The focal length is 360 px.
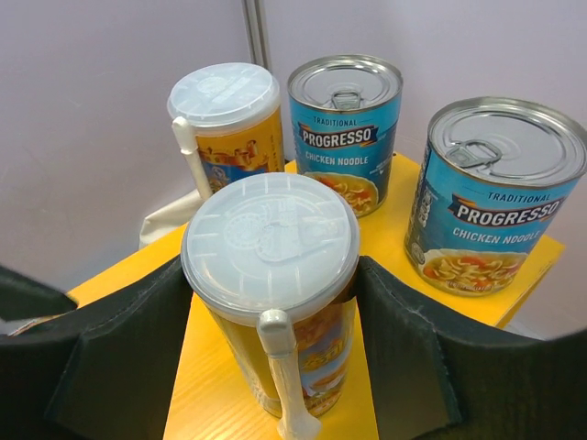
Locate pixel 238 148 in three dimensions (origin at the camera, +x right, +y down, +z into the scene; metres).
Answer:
(-0.029, -0.039, 0.201)

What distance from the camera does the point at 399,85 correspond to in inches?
10.11

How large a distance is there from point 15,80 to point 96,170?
189 mm

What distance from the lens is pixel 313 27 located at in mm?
597

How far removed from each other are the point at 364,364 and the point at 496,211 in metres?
0.125

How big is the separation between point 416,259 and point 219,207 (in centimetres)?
18.0

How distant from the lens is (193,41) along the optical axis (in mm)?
648

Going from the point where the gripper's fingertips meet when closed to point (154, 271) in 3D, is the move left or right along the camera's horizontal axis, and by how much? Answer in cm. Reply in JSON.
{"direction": "left", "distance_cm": 4.2}

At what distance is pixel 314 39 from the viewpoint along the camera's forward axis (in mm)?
613

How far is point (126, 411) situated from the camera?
0.295 ft

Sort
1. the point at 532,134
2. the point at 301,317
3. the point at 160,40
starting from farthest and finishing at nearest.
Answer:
the point at 160,40 → the point at 532,134 → the point at 301,317

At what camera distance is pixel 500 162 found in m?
0.195

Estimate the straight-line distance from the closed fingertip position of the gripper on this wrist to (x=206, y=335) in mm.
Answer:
139

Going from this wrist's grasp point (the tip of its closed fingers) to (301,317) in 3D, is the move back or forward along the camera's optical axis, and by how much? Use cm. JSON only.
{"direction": "back", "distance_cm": 3.6}

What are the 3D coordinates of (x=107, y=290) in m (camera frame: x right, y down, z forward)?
(-0.151, 0.060, 0.293)

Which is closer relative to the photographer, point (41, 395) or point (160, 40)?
point (41, 395)

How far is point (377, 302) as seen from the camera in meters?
0.108

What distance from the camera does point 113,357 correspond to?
0.084 metres

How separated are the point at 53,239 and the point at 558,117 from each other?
778 millimetres

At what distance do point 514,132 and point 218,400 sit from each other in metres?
0.245

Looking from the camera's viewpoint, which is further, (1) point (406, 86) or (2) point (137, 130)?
(2) point (137, 130)

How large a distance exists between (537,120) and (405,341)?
19.9 centimetres

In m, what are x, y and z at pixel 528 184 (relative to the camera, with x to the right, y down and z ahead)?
(0.120, -0.017, 0.178)

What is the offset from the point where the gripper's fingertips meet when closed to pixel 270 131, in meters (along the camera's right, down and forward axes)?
(-0.006, -0.069, 0.057)

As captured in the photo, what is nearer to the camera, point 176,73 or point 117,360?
point 117,360

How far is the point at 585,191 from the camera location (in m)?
0.402

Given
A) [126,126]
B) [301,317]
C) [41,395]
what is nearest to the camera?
[41,395]
